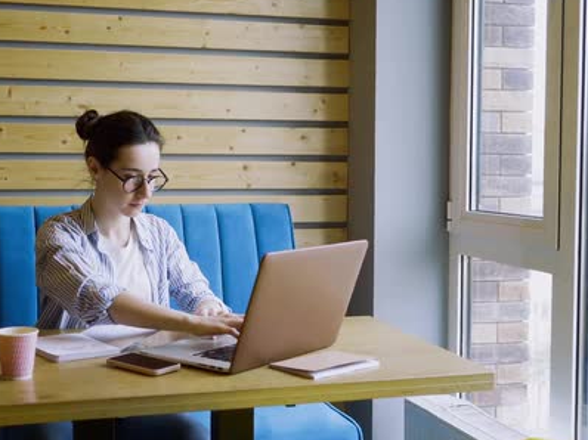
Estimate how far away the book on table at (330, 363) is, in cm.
180.7
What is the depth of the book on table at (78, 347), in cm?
188.9
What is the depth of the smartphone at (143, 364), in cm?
176.1
